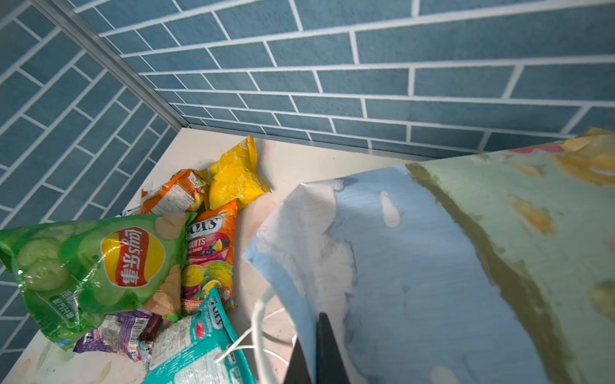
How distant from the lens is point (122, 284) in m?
0.260

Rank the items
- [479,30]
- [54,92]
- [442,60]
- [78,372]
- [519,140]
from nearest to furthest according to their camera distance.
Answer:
[479,30]
[442,60]
[519,140]
[78,372]
[54,92]

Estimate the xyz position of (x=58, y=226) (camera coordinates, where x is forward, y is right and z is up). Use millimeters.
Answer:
(270, -318, -29)

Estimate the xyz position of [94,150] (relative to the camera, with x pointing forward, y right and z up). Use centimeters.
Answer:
(48.9, -49.3, 10.7)

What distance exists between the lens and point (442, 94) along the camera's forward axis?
0.812ft

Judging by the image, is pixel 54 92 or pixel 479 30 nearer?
pixel 479 30

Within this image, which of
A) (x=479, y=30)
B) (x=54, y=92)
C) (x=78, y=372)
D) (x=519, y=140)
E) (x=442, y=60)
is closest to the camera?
(x=479, y=30)

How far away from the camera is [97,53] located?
0.452 meters

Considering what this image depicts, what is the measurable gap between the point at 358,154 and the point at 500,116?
0.182 metres

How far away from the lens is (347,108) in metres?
0.322

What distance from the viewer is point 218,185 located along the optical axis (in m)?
0.396

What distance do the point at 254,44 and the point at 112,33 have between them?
335 mm

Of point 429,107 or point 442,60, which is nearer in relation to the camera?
point 442,60

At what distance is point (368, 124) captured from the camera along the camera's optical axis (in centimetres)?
33.0

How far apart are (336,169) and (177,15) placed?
1.024 feet

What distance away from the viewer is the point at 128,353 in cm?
31.9

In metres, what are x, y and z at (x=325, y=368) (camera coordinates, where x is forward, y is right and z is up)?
(0.065, 0.004, -0.047)

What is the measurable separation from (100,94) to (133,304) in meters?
0.467

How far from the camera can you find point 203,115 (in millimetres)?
530

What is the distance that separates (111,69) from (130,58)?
0.061 meters

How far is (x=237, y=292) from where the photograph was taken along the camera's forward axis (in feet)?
1.076

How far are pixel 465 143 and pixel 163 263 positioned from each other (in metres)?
0.440

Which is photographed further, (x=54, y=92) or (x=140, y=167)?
(x=140, y=167)
